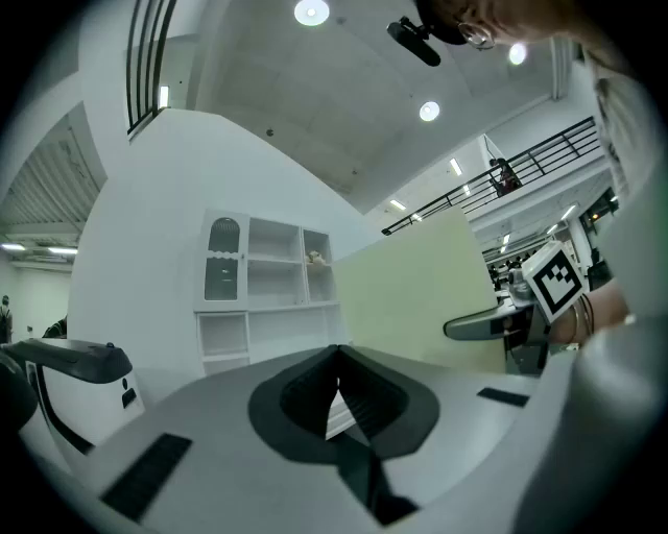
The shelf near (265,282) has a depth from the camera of 1.14 m.
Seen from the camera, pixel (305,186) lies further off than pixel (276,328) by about 0.64 m.
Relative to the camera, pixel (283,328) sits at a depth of 1.13 m.
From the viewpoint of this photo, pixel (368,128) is 3.59 m away.
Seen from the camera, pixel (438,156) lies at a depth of 3.34 m.
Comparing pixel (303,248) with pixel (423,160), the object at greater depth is pixel (423,160).
